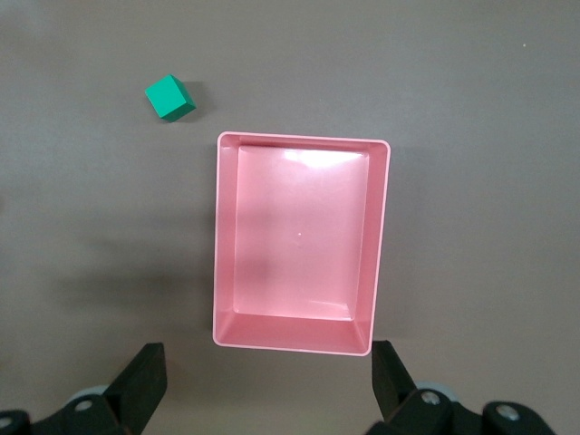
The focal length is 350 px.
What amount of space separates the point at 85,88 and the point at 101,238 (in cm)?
26.2

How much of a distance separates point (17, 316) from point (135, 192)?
0.338 meters

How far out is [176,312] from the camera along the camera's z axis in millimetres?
642

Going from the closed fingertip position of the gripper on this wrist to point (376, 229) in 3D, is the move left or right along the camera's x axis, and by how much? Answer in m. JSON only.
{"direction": "right", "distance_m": 0.138}

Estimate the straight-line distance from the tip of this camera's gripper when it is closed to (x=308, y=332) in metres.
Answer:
0.448

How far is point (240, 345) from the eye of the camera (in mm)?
541

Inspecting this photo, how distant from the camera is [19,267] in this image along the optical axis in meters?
0.643

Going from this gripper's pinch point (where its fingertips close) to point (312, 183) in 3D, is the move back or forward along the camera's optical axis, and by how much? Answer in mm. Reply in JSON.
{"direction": "forward", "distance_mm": 435}

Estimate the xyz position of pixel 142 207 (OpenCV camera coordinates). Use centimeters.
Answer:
(-26.4, -1.9, 61.8)

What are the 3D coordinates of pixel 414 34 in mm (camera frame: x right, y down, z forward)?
(197, -296, 559)

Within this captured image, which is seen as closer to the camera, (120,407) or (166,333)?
(120,407)

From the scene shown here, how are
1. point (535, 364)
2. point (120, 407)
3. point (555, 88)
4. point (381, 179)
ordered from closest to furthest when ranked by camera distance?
point (120, 407), point (381, 179), point (555, 88), point (535, 364)

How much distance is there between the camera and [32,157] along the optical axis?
614 millimetres

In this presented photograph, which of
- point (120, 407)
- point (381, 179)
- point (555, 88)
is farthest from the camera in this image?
point (555, 88)

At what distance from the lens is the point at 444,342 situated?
2.060ft

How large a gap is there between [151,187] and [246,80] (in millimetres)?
246

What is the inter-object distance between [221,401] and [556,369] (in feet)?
2.025

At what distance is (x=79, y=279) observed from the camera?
2.105 feet

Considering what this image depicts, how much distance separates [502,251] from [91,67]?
76.9 centimetres

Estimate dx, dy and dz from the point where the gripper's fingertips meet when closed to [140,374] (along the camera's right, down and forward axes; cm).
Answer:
(-4.4, -0.4, -3.9)

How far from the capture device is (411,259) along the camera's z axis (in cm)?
61.0

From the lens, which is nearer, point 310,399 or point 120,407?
point 120,407

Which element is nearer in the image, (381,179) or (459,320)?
(381,179)

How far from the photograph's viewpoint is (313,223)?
1.995ft

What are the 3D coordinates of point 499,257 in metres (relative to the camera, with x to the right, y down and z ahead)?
(0.359, 0.068, 0.603)

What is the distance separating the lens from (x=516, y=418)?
92mm

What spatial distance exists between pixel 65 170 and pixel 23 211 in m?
0.113
